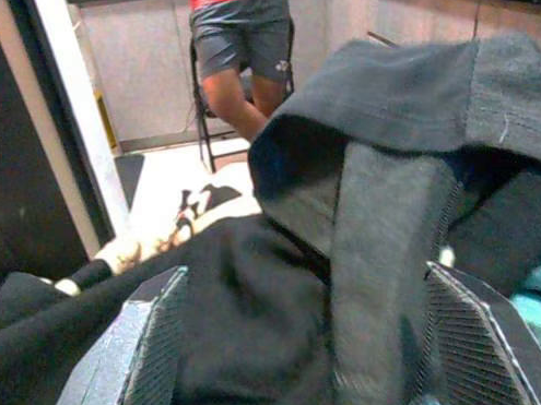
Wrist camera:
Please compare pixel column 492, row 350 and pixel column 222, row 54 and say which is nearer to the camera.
That's pixel column 492, row 350.

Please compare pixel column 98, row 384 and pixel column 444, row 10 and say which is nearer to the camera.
That's pixel column 98, row 384.

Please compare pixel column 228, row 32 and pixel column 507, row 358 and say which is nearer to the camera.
That's pixel column 507, row 358.

